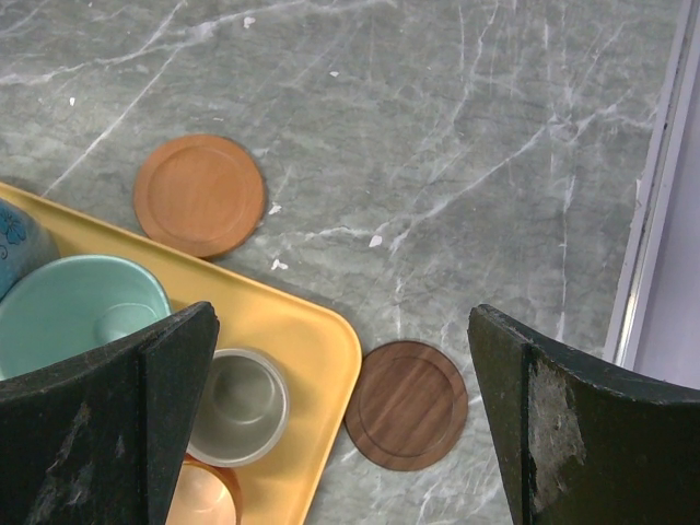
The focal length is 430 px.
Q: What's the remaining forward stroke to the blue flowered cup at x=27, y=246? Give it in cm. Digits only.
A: 7.6
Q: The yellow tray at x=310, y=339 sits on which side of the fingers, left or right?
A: left
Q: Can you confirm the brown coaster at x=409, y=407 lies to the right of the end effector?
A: Yes
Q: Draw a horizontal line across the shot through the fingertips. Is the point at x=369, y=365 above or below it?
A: Below
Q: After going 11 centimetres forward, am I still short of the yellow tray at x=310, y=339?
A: No
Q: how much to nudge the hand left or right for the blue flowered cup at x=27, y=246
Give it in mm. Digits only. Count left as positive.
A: +184
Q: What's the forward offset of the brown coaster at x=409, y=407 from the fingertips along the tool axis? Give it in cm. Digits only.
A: 3.1
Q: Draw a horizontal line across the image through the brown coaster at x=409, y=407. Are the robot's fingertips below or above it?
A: Above
